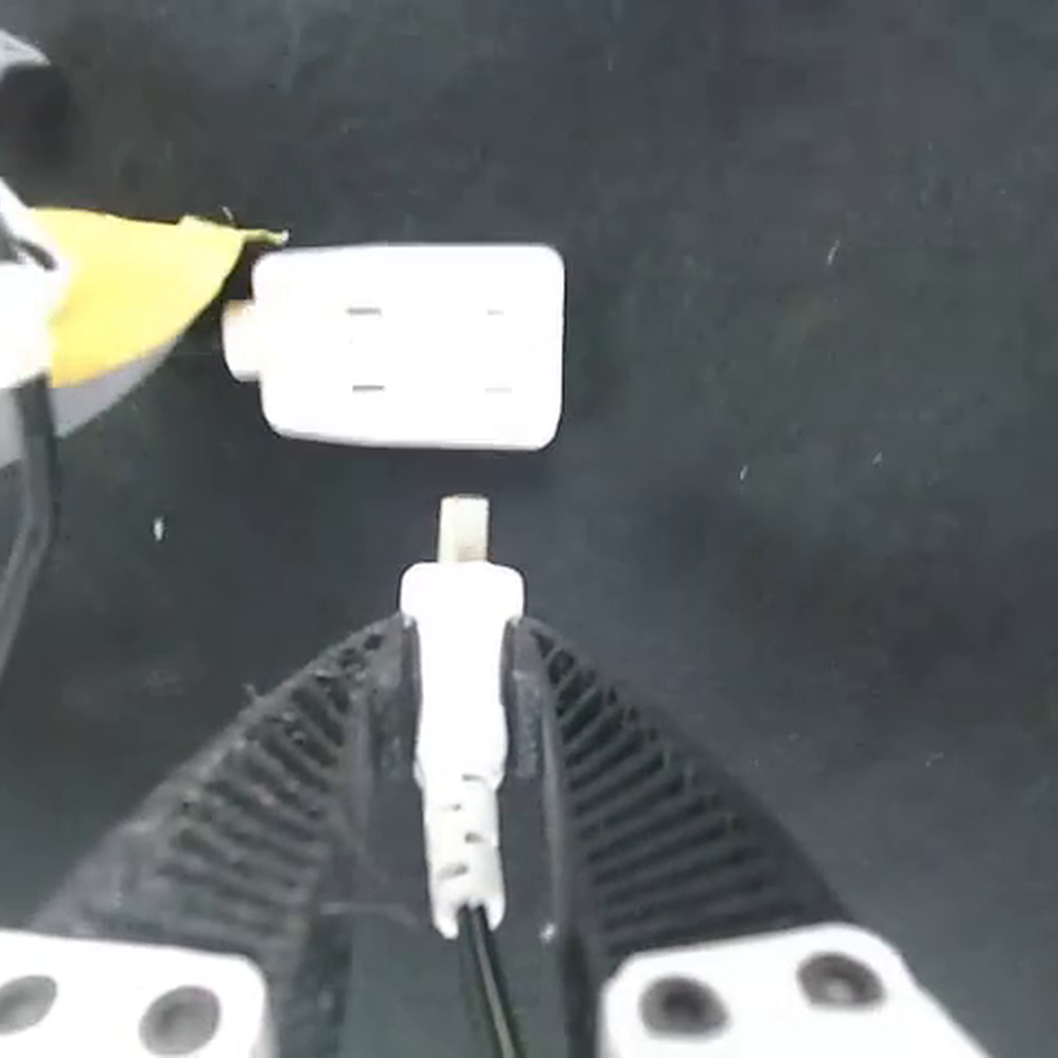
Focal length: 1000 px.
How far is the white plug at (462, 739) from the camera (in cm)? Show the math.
Actual size ≈ 5.4 cm
Edge pixels: (462, 497), (462, 907)
Apparent size = 907 - 497 = 410 px
Depth = focal length × actual size / apparent size = 1000 × 5.4 / 410 = 13.2 cm
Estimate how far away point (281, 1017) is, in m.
0.076
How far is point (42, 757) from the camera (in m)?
0.198
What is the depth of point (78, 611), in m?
0.189
